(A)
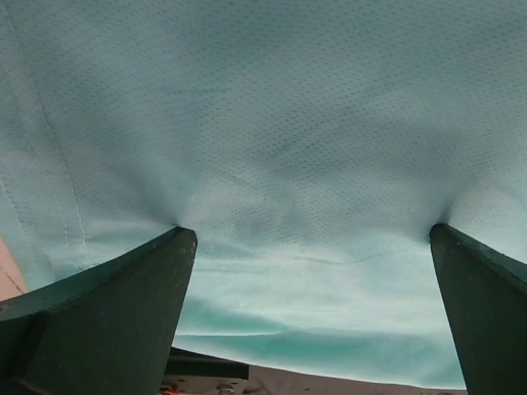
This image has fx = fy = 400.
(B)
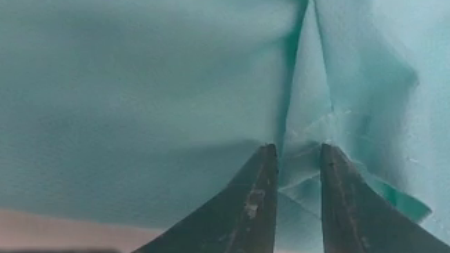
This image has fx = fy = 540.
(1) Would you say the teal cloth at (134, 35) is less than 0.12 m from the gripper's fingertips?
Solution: Yes
